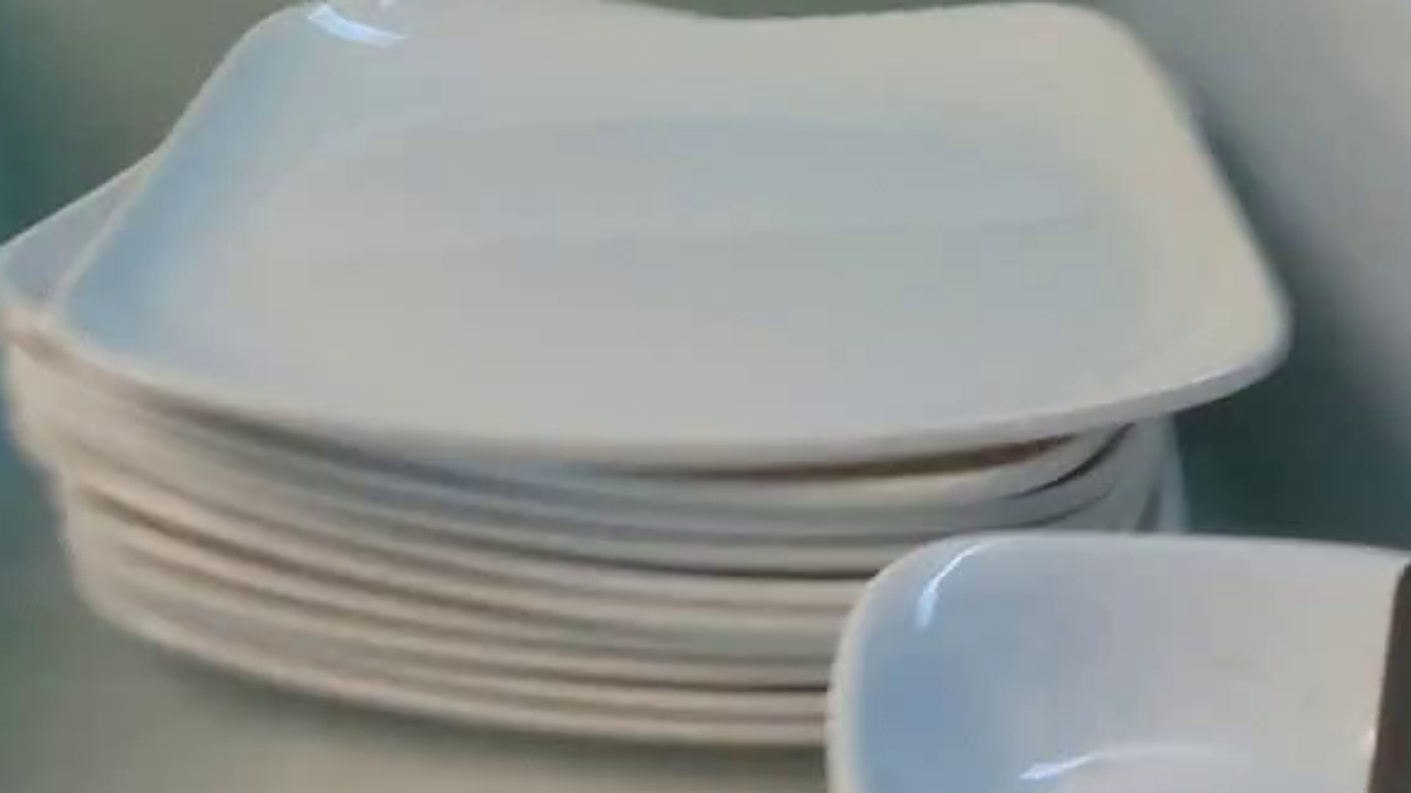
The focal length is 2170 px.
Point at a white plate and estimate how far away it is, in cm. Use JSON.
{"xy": [621, 239], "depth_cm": 49.4}
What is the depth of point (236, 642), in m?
0.446
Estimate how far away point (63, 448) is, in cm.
44.0
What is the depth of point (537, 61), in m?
0.587
